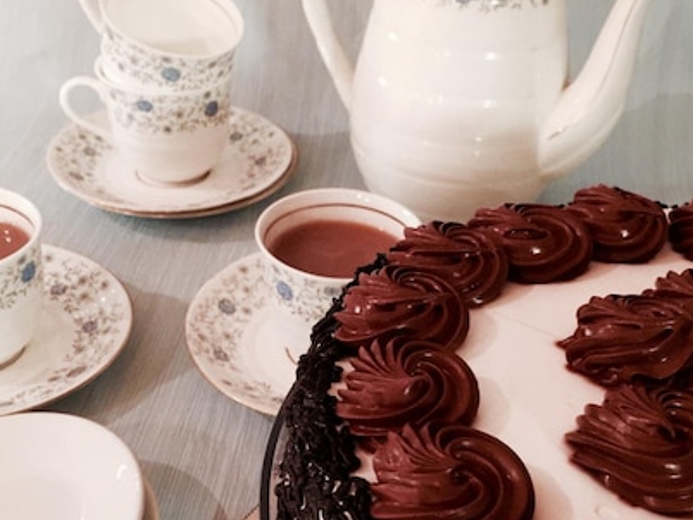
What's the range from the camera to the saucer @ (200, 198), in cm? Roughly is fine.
90cm, roughly.
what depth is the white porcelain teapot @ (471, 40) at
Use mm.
It's about 795mm away.
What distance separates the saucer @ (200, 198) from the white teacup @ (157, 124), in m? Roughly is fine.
My estimate is 0.05m.
